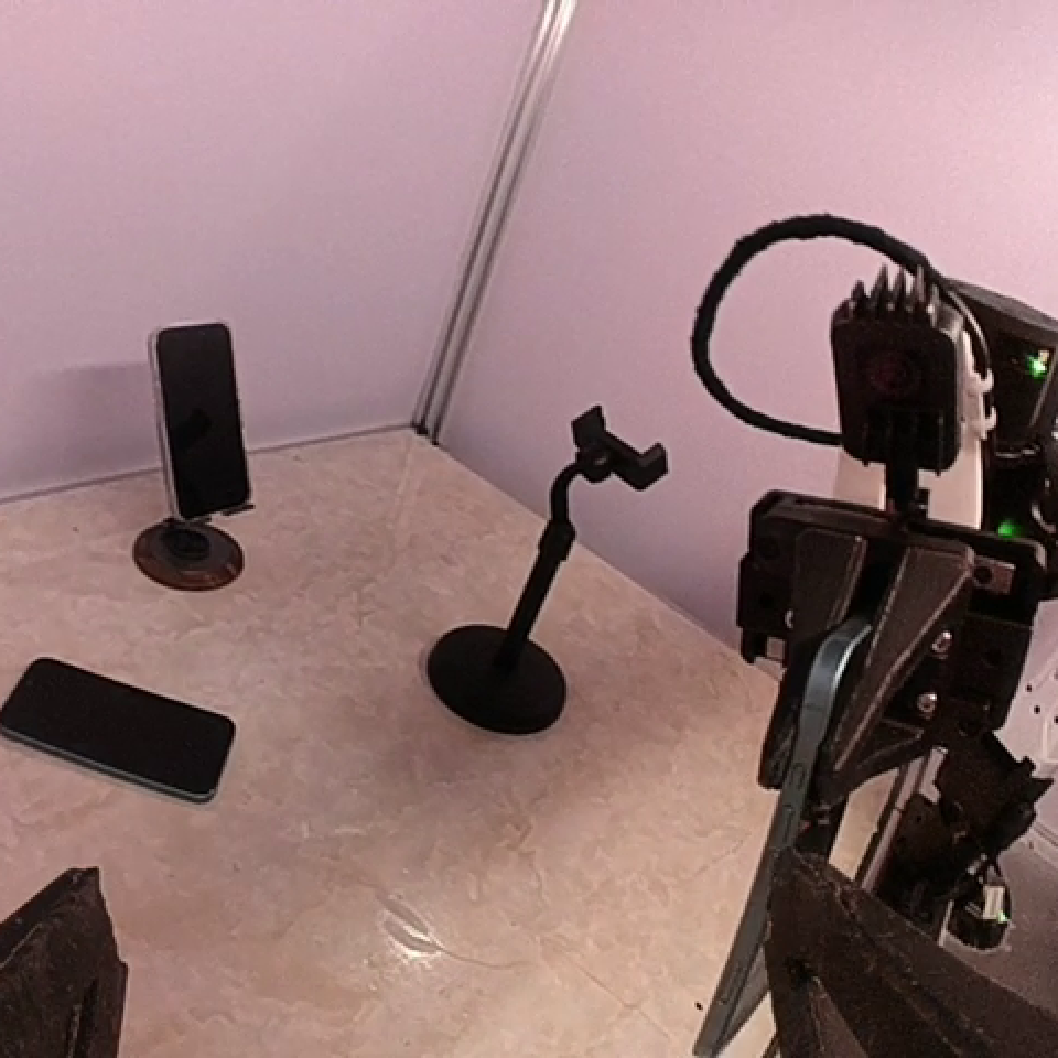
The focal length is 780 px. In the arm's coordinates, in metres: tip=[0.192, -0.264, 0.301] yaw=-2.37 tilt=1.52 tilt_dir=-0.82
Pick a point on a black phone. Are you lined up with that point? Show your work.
Black phone: at (162, 743)
Where the gripper would land if lowered vertically: below the picture
Offset right in the picture ~ -0.092 m
Offset up in the picture ~ 0.275 m
Picture right, in the arm's axes = (cos(yaw), sin(yaw)) = (cos(-2.37), sin(-2.37)) = (-0.717, -0.697)
Picture up, in the arm's axes = (-sin(yaw), cos(yaw)) = (0.697, -0.717)
Move = offset right * picture right + offset up * picture up = -0.092 * (-0.717, -0.697) + 0.275 * (0.697, -0.717) = (0.258, -0.133) m
Goal = tip + move = (0.192, -0.264) + (0.258, -0.133) = (0.450, -0.397) m
Distance to move = sqrt(0.258**2 + (-0.133)**2) = 0.290 m
Lined up (within 0.02 m)? 0.290 >= 0.02, so no
